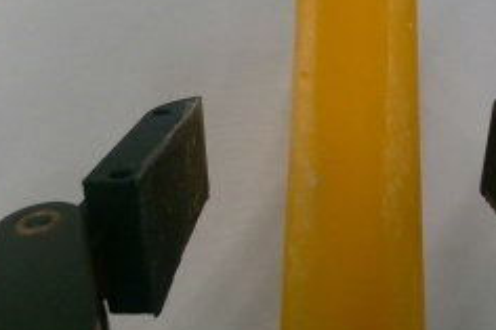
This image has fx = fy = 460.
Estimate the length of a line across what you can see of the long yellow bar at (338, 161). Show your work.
Actual size ≈ 2.9 cm
Endpoints: (291, 161), (419, 161)
Size in the image = 419 - 291 = 128 px
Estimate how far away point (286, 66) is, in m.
0.176
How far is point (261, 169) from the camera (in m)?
0.166
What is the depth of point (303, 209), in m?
0.098
